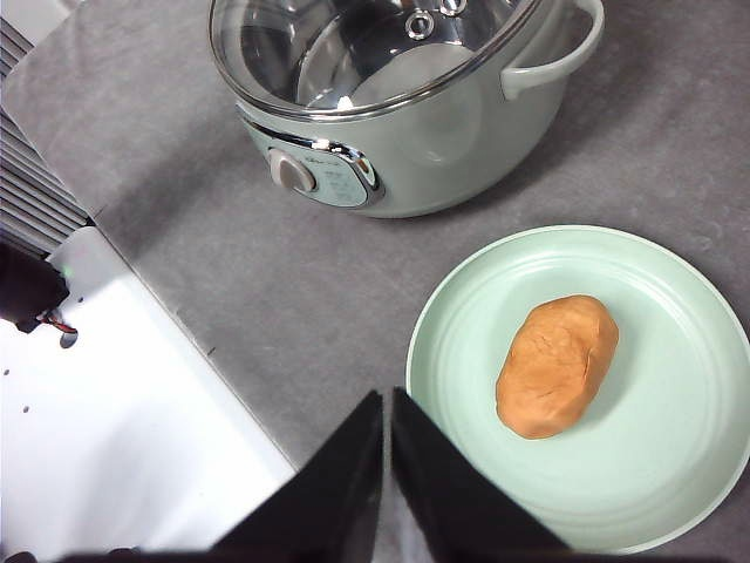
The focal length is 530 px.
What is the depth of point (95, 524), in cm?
40.2
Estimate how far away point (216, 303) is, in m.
0.45
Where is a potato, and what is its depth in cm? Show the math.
Location: (560, 352)
Edge pixels: (522, 436), (587, 296)
Apparent size = √((587 − 522)² + (436 − 296)²) = 154 px
Physical size ≈ 9.1 cm
Depth = focal length × physical size / apparent size = 530 × 9.1 / 154 = 31.3 cm
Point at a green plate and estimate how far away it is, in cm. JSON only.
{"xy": [658, 450], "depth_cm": 30.8}
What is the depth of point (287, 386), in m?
0.40
